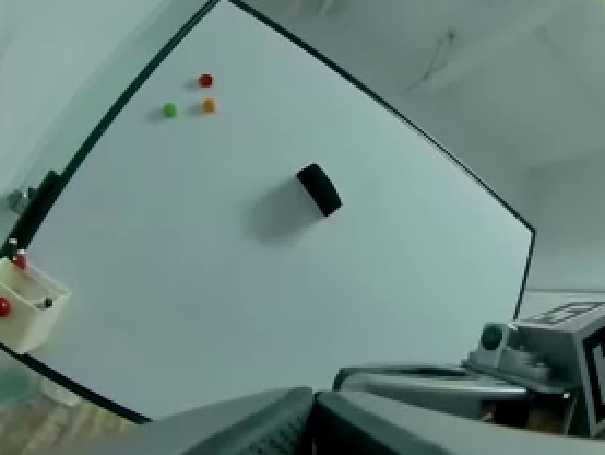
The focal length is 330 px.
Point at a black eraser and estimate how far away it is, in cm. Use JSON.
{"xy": [315, 187], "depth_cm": 64.1}
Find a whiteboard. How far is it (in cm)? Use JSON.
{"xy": [274, 257], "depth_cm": 62.4}
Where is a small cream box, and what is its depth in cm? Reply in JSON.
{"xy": [22, 305], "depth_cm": 37.1}
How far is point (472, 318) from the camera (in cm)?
79.1
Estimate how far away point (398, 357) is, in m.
0.695
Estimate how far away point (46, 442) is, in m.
1.116
